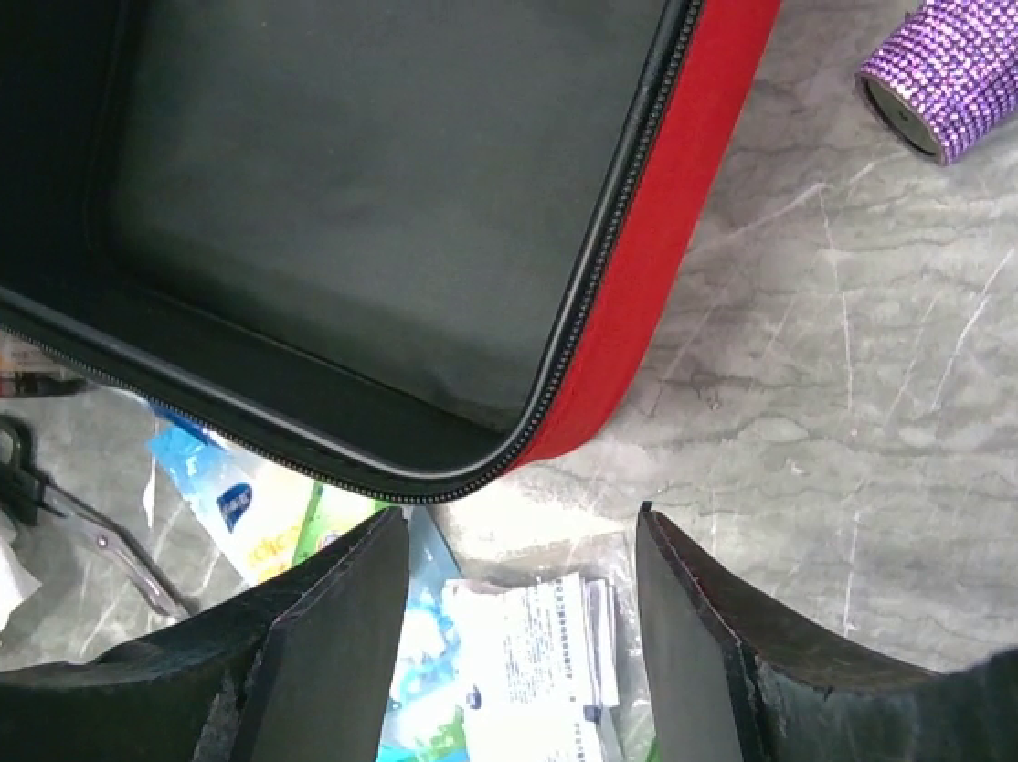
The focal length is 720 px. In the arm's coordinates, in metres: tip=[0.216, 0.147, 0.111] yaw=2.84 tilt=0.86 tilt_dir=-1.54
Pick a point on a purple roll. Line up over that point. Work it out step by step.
Purple roll: at (964, 63)
Spot straight below the gripper: (638, 467)
Gap right in the image: about 0.087 m
Gap up in the image: about 0.107 m
Image right, in the arm's axes = (cos(yaw), sin(yaw)) = (cos(2.84), sin(2.84)) = (-0.955, 0.297)
Image up, in the arm's axes = (-sin(yaw), cos(yaw)) = (-0.297, -0.955)
Move = gap right * image right + gap up * image up = 0.087 * (-0.955, 0.297) + 0.107 * (-0.297, -0.955) = (-0.115, -0.076) m
New position = tip + move = (0.216, 0.147) + (-0.115, -0.076) = (0.101, 0.071) m
Length of the move = sqrt((-0.115)^2 + (-0.076)^2) = 0.138 m
Lined up already (within 0.02 m)? 0.138 >= 0.02, so no
